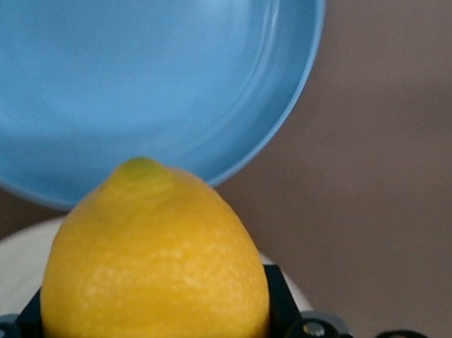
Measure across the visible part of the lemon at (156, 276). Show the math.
Actual span ~ 6.2 cm
Opposite edges: (44, 276), (264, 276)
Span in pixels = 264 - 44 = 220 px
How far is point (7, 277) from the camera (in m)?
0.23
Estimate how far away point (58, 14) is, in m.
0.22
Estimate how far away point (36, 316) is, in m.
0.12
